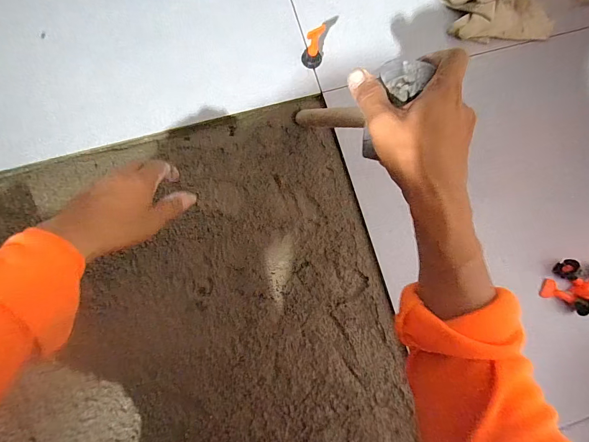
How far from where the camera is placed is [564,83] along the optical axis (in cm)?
59.8

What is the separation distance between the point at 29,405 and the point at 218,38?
620mm

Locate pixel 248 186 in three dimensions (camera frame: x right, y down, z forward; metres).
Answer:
(-0.073, -0.054, 0.525)

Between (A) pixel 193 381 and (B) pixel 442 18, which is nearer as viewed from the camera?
(A) pixel 193 381

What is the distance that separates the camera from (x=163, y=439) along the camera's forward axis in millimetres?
467

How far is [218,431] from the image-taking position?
471 mm

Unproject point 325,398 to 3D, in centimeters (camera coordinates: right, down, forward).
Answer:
(4.5, 25.9, 48.4)

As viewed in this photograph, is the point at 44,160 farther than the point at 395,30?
No

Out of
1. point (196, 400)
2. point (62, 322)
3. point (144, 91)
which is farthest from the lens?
point (144, 91)

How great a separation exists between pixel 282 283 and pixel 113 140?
350 millimetres

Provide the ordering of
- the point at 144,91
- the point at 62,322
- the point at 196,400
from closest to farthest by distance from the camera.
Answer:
the point at 62,322, the point at 196,400, the point at 144,91

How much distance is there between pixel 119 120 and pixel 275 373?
45.9cm

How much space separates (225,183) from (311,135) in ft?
0.529

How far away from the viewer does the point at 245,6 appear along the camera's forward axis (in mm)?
575

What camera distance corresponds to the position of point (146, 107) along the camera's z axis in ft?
1.743

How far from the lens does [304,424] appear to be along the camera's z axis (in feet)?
1.568

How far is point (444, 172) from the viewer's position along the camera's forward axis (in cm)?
24.7

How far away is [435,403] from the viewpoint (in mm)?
258

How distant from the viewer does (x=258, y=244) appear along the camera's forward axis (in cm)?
51.1

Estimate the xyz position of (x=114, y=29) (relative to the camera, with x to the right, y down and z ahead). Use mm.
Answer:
(-296, -314, 544)

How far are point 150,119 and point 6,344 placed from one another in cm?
38.6

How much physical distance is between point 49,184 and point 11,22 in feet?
0.915

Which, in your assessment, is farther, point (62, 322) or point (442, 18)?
point (442, 18)
